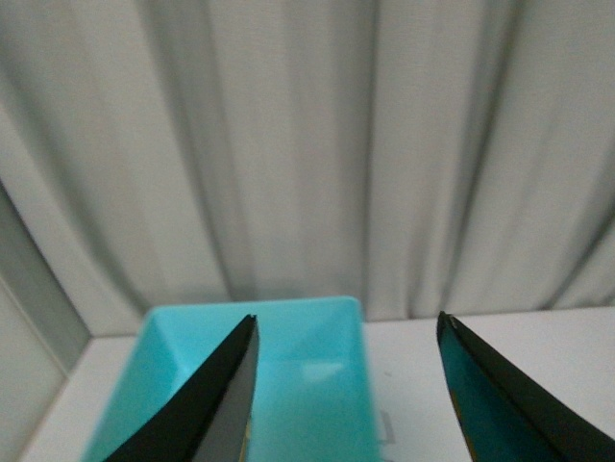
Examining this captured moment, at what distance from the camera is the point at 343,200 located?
41.5 cm

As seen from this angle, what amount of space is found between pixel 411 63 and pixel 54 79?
0.32 meters

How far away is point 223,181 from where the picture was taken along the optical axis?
0.41 meters

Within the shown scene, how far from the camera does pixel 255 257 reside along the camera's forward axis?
45.2 centimetres

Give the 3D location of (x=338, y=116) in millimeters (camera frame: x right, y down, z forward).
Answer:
(30, -113, 361)

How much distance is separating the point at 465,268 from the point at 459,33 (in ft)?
0.88

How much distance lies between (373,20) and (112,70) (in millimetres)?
225

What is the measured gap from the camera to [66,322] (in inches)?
19.48

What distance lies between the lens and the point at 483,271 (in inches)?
18.66

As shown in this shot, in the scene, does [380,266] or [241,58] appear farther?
[380,266]

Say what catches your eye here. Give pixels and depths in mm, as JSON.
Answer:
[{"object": "turquoise bin", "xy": [307, 385], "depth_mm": 455}]

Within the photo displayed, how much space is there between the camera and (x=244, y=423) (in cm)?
8.8

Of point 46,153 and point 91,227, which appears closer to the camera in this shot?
point 46,153

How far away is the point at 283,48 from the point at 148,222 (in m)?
0.23

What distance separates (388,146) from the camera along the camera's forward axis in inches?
14.24

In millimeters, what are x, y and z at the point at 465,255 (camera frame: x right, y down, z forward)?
(190, 23, 458)

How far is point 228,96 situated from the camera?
1.130 ft

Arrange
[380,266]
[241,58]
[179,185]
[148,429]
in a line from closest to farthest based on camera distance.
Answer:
[148,429] → [241,58] → [179,185] → [380,266]
